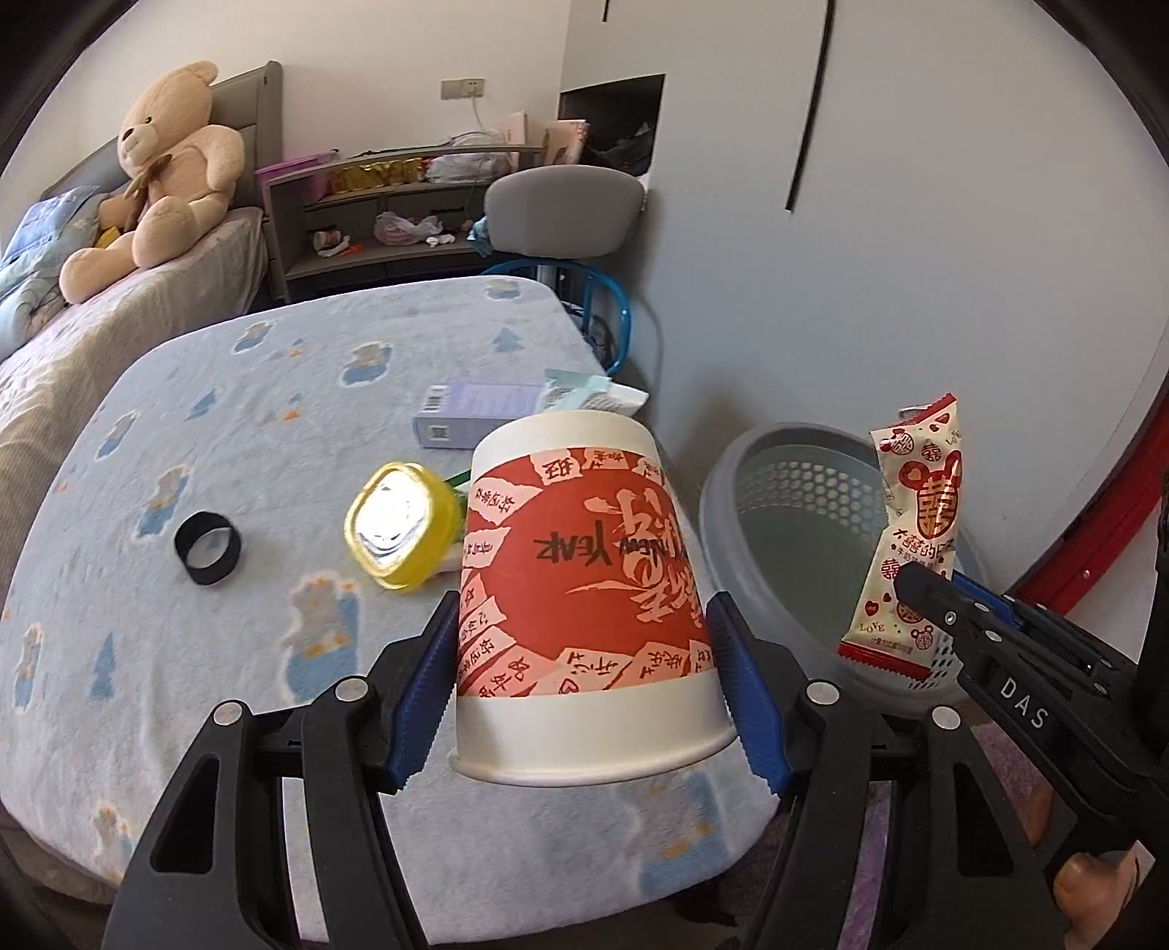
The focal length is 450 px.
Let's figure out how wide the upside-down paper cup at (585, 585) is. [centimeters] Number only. 5.5
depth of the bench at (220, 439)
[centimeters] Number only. 31.1
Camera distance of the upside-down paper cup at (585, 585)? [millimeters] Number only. 88
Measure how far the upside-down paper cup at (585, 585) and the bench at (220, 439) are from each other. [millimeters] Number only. 413
